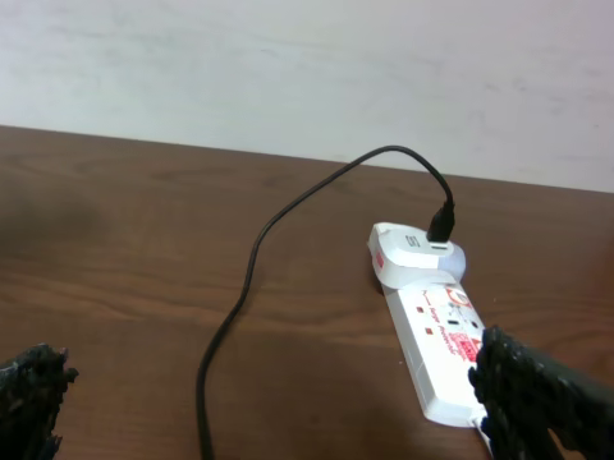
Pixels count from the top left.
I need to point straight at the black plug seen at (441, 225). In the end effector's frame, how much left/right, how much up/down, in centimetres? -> right 16.4 centimetres and down 8.1 centimetres
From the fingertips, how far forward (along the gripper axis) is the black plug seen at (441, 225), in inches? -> 10.6 inches
